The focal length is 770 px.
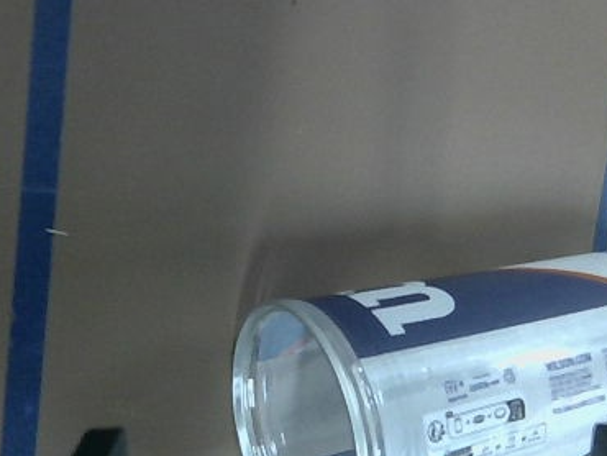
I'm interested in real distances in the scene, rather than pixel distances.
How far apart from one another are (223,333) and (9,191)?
0.082 meters

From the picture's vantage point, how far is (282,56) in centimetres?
25.0

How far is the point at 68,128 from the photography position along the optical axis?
219 millimetres

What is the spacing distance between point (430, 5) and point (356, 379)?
0.474 feet

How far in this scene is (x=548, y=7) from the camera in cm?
30.4

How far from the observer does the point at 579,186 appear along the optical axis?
32.9cm

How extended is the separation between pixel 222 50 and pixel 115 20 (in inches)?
1.33

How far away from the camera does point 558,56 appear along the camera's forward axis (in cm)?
31.1

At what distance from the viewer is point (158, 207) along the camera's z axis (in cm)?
23.6

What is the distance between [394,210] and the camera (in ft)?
0.921

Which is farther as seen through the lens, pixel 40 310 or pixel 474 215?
pixel 474 215

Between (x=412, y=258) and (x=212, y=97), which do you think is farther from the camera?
(x=412, y=258)

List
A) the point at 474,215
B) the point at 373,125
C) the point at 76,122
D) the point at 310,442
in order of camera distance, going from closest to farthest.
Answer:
the point at 76,122
the point at 310,442
the point at 373,125
the point at 474,215

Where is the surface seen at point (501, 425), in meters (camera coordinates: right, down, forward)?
(0.057, 0.057, 0.218)

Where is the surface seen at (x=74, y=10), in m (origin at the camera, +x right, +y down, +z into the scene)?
(-0.064, -0.060, 0.215)

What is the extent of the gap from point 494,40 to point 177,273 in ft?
0.490

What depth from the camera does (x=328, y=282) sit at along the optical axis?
0.890ft

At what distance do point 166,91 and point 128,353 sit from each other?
0.081 metres

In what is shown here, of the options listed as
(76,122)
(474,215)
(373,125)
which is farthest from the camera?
(474,215)

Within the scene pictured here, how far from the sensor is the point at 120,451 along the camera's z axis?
5.40 inches

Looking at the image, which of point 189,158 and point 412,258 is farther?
point 412,258

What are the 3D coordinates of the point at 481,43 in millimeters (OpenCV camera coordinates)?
(66, -69, 290)
